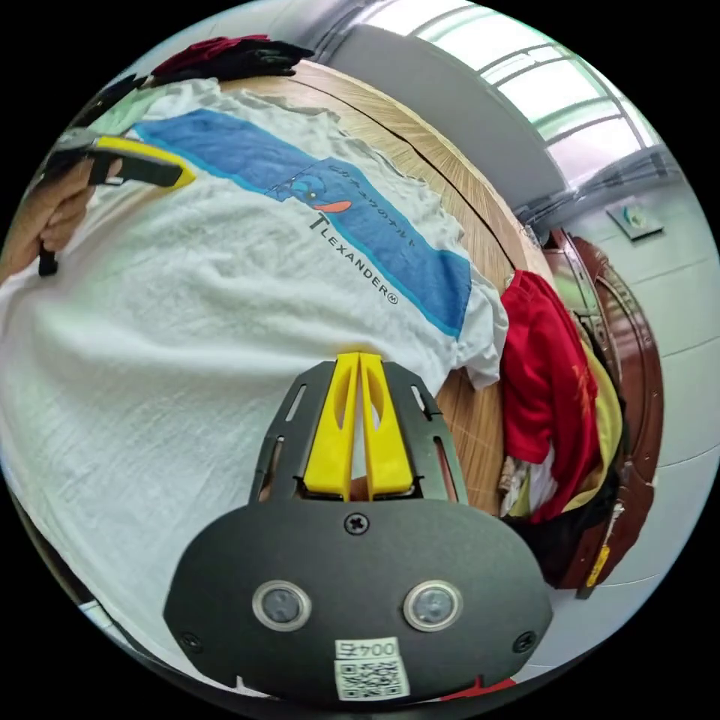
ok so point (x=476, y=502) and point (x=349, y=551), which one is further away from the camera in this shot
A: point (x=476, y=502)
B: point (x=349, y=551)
A: point (x=476, y=502)
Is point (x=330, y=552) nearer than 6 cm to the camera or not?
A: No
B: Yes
B: Yes
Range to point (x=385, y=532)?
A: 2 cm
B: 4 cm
B: 4 cm
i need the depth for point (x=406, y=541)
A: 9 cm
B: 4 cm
B: 4 cm
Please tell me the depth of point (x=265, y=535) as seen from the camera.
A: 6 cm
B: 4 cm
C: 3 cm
B: 4 cm
